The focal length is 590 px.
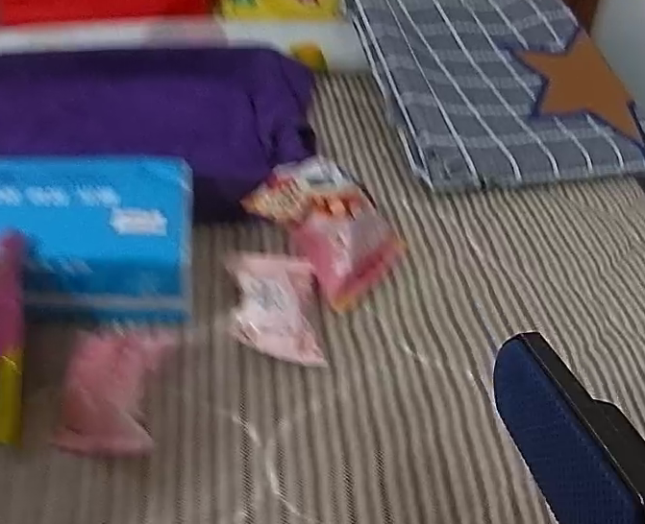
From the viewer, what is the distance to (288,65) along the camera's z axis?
50.7cm

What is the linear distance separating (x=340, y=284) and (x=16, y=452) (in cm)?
19.7

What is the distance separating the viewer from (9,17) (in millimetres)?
518

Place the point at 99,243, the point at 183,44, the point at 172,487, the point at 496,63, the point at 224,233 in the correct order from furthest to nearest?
the point at 496,63, the point at 183,44, the point at 224,233, the point at 99,243, the point at 172,487

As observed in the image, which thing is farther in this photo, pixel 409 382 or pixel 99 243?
pixel 409 382

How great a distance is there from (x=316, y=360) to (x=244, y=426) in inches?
2.12

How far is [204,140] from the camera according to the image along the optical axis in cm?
44.4

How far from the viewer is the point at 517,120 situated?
0.483 metres

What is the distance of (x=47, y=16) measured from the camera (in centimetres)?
52.4

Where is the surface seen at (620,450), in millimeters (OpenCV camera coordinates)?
(45, 30, 78)

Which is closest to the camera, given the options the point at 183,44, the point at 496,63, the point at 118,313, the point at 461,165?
the point at 118,313

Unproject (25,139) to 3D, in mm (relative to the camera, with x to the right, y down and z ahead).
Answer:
(-236, -93, 422)

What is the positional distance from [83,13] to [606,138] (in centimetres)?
52.1

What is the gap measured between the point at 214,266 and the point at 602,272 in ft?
0.882

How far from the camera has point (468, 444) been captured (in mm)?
287

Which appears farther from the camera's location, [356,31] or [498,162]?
[356,31]

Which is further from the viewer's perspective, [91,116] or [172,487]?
[91,116]

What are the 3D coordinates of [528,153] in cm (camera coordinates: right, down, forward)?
(16.6, -8.2, 44.9)

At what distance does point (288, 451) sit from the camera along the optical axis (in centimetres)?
27.5

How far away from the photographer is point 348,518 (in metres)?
0.255

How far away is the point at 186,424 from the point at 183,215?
10.8cm

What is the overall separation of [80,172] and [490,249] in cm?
27.0

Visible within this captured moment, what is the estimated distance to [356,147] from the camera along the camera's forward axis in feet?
1.557
